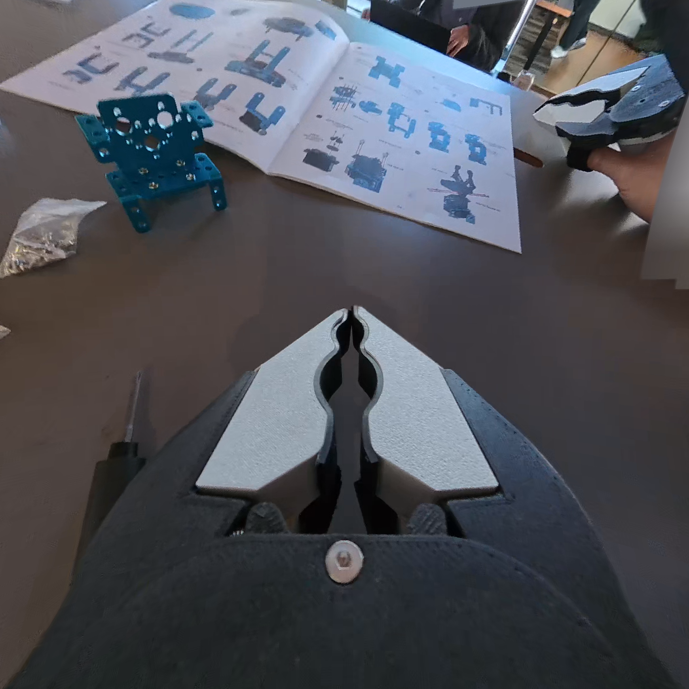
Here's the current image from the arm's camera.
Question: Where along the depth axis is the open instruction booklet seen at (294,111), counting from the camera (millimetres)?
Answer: 285

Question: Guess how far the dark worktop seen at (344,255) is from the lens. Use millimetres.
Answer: 218

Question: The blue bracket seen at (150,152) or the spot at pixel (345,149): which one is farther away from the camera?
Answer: spot at pixel (345,149)

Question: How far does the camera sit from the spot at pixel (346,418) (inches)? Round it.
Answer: 6

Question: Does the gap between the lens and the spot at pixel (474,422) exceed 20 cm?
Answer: no

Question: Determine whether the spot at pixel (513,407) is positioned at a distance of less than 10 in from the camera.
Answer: yes

